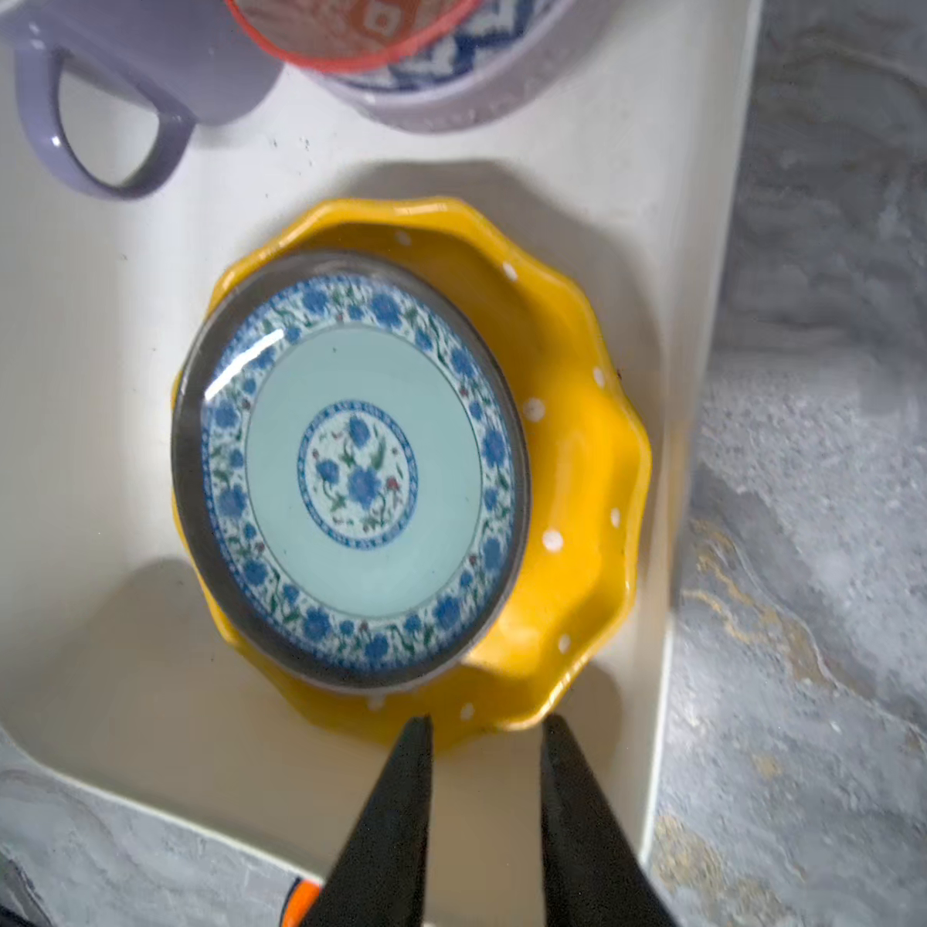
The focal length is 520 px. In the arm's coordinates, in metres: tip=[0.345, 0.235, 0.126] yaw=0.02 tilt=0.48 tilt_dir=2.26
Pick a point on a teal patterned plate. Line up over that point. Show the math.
Teal patterned plate: pixel (359, 473)
Going straight down, the gripper lands at: (564, 567)
Offset right in the picture ≈ -0.079 m
Offset up in the picture ≈ 0.031 m
Picture right, in the arm's axes = (cos(yaw), sin(yaw)) = (cos(0.02), sin(0.02)) = (1.000, 0.020)
Picture up, in the arm's axes = (-sin(yaw), cos(yaw)) = (-0.020, 1.000)
Move = offset right × picture right + offset up × picture up = -0.079 × (1.000, 0.020) + 0.031 × (-0.020, 1.000) = (-0.080, 0.029) m
New position = tip + move = (0.345, 0.235) + (-0.080, 0.029) = (0.265, 0.264) m
Distance to move = √((-0.080)² + 0.029²) = 0.085 m
Lined up to begin with (within 0.02 m)? 0.085 ≥ 0.02, so no
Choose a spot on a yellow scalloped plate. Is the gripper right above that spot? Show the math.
Yellow scalloped plate: pixel (579, 480)
Going straight down, the gripper lands at: (564, 567)
Offset right in the picture ≈ 0.006 m
Offset up in the picture ≈ 0.031 m
Picture right, in the arm's axes = (cos(yaw), sin(yaw)) = (cos(0.02), sin(0.02)) = (1.000, 0.020)
Picture up, in the arm's axes = (-sin(yaw), cos(yaw)) = (-0.020, 1.000)
Move = offset right × picture right + offset up × picture up = 0.006 × (1.000, 0.020) + 0.031 × (-0.020, 1.000) = (0.005, 0.031) m
New position = tip + move = (0.345, 0.235) + (0.005, 0.031) = (0.350, 0.266) m
Distance to move = √(0.005² + 0.031²) = 0.031 m
Lined up (within 0.02 m)? 0.031 ≥ 0.02, so no
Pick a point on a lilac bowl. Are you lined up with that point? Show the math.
Lilac bowl: pixel (450, 103)
Going straight down, the gripper lands at: (564, 567)
Offset right in the picture ≈ -0.023 m
Offset up in the picture ≈ 0.131 m
Picture right, in the arm's axes = (cos(yaw), sin(yaw)) = (cos(0.02), sin(0.02)) = (1.000, 0.020)
Picture up, in the arm's axes = (-sin(yaw), cos(yaw)) = (-0.020, 1.000)
Move = offset right × picture right + offset up × picture up = -0.023 × (1.000, 0.020) + 0.131 × (-0.020, 1.000) = (-0.026, 0.131) m
New position = tip + move = (0.345, 0.235) + (-0.026, 0.131) = (0.319, 0.366) m
Distance to move = √((-0.026)² + 0.131²) = 0.134 m
Lined up (within 0.02 m)? 0.134 ≥ 0.02, so no
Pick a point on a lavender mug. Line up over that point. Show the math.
Lavender mug: pixel (170, 73)
Going straight down, the gripper lands at: (564, 567)
Offset right in the picture ≈ -0.136 m
Offset up in the picture ≈ 0.167 m
Picture right, in the arm's axes = (cos(yaw), sin(yaw)) = (cos(0.02), sin(0.02)) = (1.000, 0.020)
Picture up, in the arm's axes = (-sin(yaw), cos(yaw)) = (-0.020, 1.000)
Move = offset right × picture right + offset up × picture up = -0.136 × (1.000, 0.020) + 0.167 × (-0.020, 1.000) = (-0.139, 0.164) m
New position = tip + move = (0.345, 0.235) + (-0.139, 0.164) = (0.206, 0.399) m
Distance to move = √((-0.139)² + 0.164²) = 0.215 m
Lined up to begin with (within 0.02 m)? 0.215 ≥ 0.02, so no
